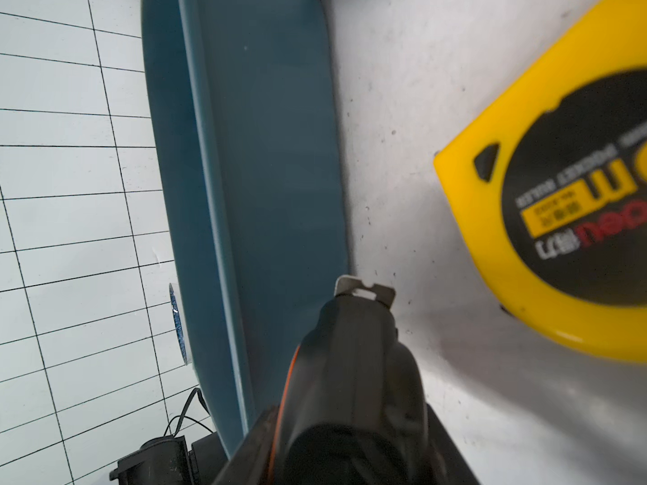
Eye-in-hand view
(1) What's the distance to the spot at (526, 176) from the camera position?
Solution: 5.8 centimetres
(2) If you measured straight from the spot at (328, 45) to the spot at (297, 294) with a ruler, what would you get?
Solution: 10.8 centimetres
(3) Is the spot at (132, 30) further away from the camera than the spot at (258, 407)? Write 1 for yes and 0 for no.
Solution: 1
(4) Is the spot at (328, 45) set back farther from the camera than the spot at (345, 384)? Write 1 for yes and 0 for no.
Solution: 1
(5) whats closer to the camera the spot at (104, 461) or the spot at (297, 294)
Solution: The spot at (297, 294)
